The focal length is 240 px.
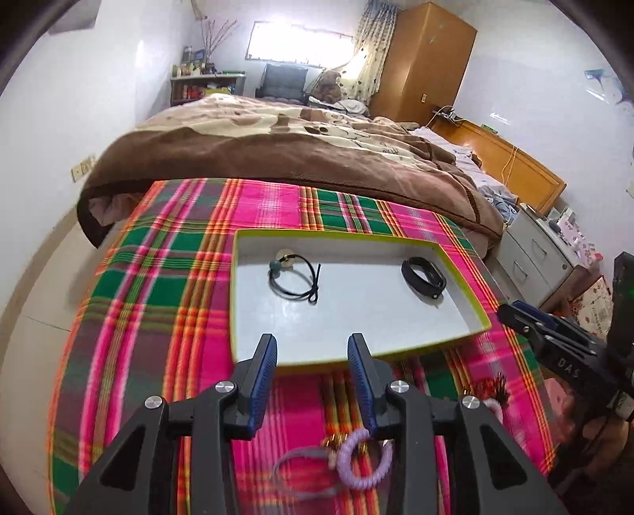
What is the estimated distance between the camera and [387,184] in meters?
0.74

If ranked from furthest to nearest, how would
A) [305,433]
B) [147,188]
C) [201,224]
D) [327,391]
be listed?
1. [147,188]
2. [201,224]
3. [327,391]
4. [305,433]

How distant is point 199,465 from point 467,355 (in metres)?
0.29

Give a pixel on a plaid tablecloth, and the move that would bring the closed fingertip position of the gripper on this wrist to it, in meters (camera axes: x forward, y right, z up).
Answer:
[190, 254], offset (0.121, -0.140, 0.061)

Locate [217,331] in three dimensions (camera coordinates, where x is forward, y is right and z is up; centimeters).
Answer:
(19.8, -8.5, -4.8)

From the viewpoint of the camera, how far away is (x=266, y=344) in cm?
10.5

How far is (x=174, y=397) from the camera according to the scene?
0.15 metres

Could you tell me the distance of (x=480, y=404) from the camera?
6.0cm

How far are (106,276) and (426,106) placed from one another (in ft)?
8.30

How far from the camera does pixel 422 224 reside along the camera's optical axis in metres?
0.43

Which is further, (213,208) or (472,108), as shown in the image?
(472,108)

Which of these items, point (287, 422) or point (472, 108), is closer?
point (287, 422)

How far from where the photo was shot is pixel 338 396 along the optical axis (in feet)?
0.60

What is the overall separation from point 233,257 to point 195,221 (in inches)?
4.96

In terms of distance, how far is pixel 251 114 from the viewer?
912 millimetres

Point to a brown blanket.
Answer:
[277, 155]

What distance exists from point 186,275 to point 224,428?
0.21 m

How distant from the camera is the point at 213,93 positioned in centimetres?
177.8

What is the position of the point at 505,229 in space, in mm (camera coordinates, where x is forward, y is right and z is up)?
(887, 914, 227)
